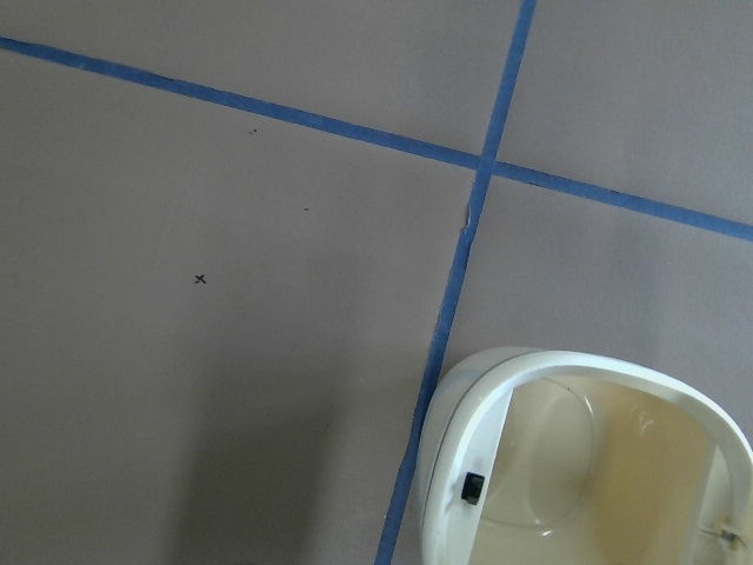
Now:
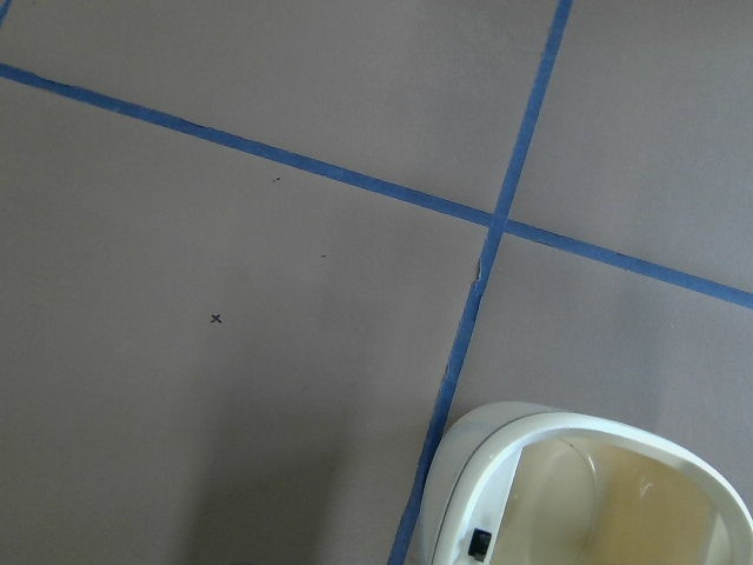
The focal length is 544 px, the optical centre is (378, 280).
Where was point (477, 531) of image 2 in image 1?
[469, 475]
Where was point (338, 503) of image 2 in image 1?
[334, 457]
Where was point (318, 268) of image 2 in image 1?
[301, 222]
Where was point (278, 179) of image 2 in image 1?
[254, 131]
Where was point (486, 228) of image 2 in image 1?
[474, 172]
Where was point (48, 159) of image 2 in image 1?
[15, 123]
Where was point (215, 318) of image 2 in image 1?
[199, 279]
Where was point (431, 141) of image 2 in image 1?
[412, 83]
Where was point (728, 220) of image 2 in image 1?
[726, 150]
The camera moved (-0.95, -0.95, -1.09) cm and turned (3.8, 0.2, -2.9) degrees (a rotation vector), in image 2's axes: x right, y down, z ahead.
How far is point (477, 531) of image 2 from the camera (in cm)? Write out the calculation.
In image 1: (469, 475)
Lens distortion: small
Corrected for the turn = (469, 475) rotated by (-3.8, -0.2, 2.9) degrees = (458, 521)
Disparity in x = 458 - 477 = -19 px
Pixels from centre = 458 - 378 = 80 px
Depth = (focal length * move right - pixels from centre * move ahead) / disparity = (544 * (-0.95) - 80 * (-1.09)) / (-19) = (-516.8 - (-87.2)) / (-19) = -429.6 / (-19) = 22.6 cm
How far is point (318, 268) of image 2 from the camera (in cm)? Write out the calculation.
In image 1: (301, 222)
Lens distortion: small
Corrected for the turn = (301, 222) rotated by (-3.8, -0.2, 2.9) degrees = (302, 254)
Disparity in x = 302 - 318 = -16 px
Pixels from centre = 302 - 378 = -76 px
Depth = (focal length * move right - pixels from centre * move ahead) / disparity = (544 * (-0.95) - (-76) * (-1.09)) / (-16) = (-516.8 - 82.84) / (-16) = -599.64 / (-16) = 37.5 cm
